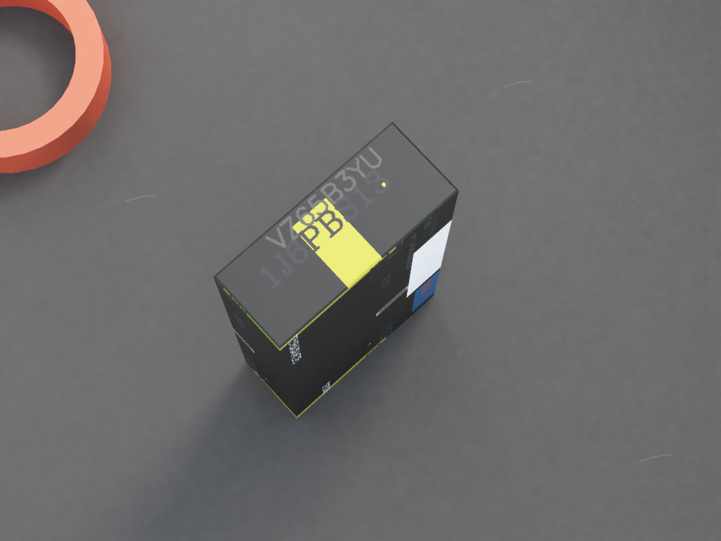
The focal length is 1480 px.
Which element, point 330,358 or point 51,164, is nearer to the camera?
point 330,358

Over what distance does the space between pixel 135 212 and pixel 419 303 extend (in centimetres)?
14.8

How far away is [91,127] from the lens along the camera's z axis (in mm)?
737

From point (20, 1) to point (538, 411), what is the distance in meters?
0.33

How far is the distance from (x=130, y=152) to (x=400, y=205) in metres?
0.23

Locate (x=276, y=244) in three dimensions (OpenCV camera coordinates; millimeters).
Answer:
(-31, -10, 544)

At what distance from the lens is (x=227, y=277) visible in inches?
21.28

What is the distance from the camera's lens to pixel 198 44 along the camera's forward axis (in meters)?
0.75

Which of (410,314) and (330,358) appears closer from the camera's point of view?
(330,358)

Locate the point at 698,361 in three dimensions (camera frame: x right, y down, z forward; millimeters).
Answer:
(163, 44, 713)

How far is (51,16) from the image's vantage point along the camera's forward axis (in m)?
0.75

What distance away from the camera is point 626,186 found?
0.73 meters

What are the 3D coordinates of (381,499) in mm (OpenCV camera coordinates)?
(10, 108, 696)

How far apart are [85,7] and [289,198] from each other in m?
0.14

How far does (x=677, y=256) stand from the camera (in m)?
0.72

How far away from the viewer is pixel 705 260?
725 mm

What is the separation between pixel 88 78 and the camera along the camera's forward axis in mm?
720

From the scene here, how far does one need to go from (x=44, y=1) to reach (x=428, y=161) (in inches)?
10.91

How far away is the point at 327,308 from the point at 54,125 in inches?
9.30

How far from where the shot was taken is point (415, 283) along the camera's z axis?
2.126ft
